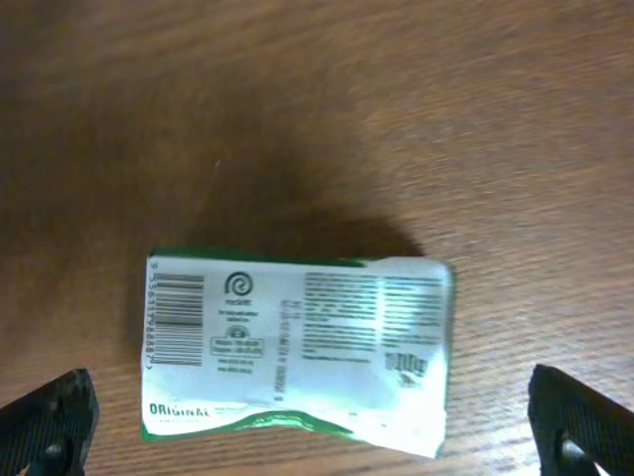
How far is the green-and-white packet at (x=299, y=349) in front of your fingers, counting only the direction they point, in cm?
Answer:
The green-and-white packet at (x=299, y=349) is 2.3 centimeters ahead.
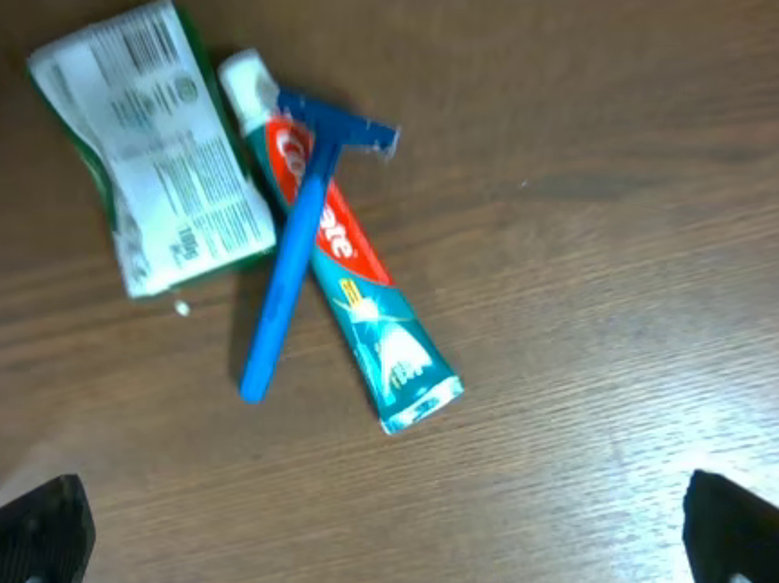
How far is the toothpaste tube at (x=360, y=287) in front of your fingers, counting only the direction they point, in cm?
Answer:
The toothpaste tube at (x=360, y=287) is 12.1 centimeters ahead.
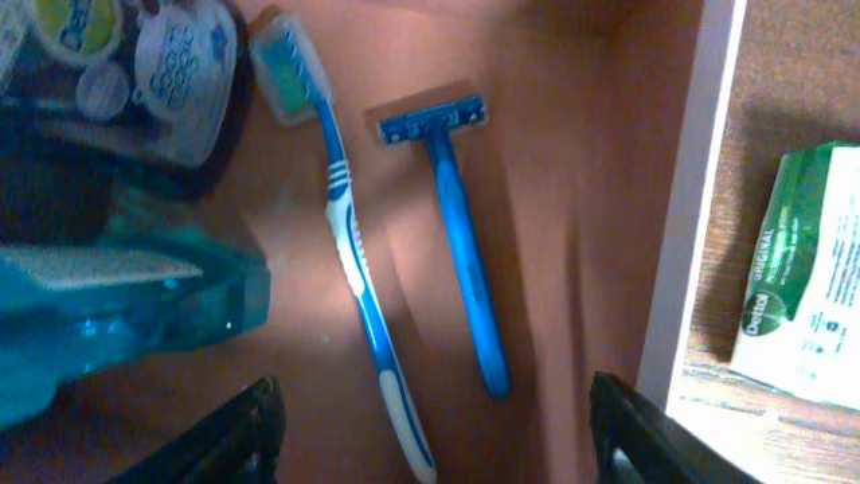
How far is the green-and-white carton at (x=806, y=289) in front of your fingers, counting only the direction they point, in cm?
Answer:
The green-and-white carton at (x=806, y=289) is 5.8 centimeters ahead.
